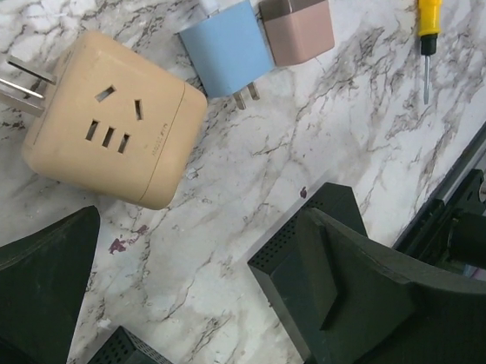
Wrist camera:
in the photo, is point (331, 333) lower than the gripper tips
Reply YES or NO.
YES
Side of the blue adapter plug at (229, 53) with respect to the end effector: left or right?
right
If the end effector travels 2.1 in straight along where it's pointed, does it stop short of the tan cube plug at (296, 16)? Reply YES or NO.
YES
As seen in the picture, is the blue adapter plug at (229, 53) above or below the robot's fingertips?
above
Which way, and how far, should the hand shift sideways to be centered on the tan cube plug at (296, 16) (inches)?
right: 2.3
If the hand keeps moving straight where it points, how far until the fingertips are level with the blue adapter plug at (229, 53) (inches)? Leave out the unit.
3.5
